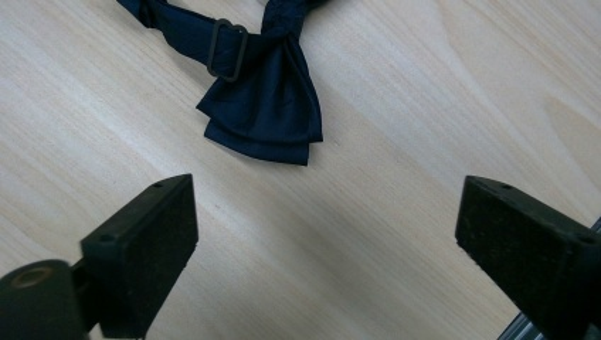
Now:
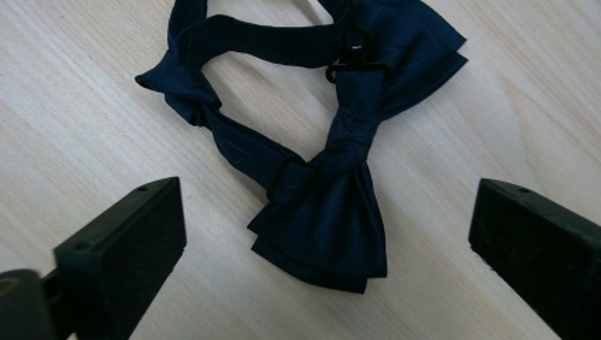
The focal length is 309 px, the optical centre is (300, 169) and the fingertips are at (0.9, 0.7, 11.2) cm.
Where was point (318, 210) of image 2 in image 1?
[258, 89]
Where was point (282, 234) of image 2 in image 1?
[228, 113]
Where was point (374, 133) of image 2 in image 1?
[304, 18]
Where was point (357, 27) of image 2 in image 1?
out of view
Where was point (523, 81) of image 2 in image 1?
out of view
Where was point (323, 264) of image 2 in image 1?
[267, 136]
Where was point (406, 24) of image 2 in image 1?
out of view
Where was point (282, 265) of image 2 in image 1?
[233, 146]
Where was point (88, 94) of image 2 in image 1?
[49, 7]
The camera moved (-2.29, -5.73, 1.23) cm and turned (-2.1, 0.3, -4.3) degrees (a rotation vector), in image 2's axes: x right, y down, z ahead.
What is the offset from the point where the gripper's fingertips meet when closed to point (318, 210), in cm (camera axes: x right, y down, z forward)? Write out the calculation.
Same point in image 1: (258, 89)
Lens distortion: small
Without the rotation = (258, 89) rotated by (2.1, -0.3, 4.3) degrees = (263, 74)
Parallax in y = 74 - 210 = -136 px
Pixels from centre = 74 - 169 = -95 px
Depth = (focal length * move down - pixels from centre * move ahead) / parallax = (309 * (-5.73) - (-95) * 1.23) / (-136) = (-1770.57 - (-116.85)) / (-136) = -1653.72 / (-136) = 12.2 cm
Right of the camera = (x - centre x) * depth / focal length = (318 - 300) * 12.2 / 309 = 0.7 cm
Down from the camera = (y - centre y) * depth / focal length = (210 - 169) * 12.2 / 309 = 1.6 cm
From the fingertips = (right, down, depth) - fingertips = (0.7, 1.6, 12.2) - (0.9, 0.7, 11.2) = (-0.2, 0.9, 1.0) cm
Between the fingers? maybe
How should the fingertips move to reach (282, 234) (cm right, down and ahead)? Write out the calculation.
Same point in image 1: (228, 113)
Lens distortion: small
Without the rotation = (228, 113) rotated by (2.1, -0.3, 4.3) degrees = (231, 96)
Parallax in y = 96 - 234 = -138 px
Pixels from centre = 96 - 169 = -73 px
Depth = (focal length * move down - pixels from centre * move ahead) / parallax = (309 * (-5.73) - (-73) * 1.23) / (-138) = (-1770.57 - (-89.79)) / (-138) = -1680.78 / (-138) = 12.2 cm
Right of the camera = (x - centre x) * depth / focal length = (282 - 300) * 12.2 / 309 = -0.7 cm
Down from the camera = (y - centre y) * depth / focal length = (234 - 169) * 12.2 / 309 = 2.6 cm
From the fingertips = (right, down, depth) - fingertips = (-0.7, 2.6, 12.2) - (0.9, 0.7, 11.2) = (-1.6, 1.9, 1.0) cm
Between the fingers? no
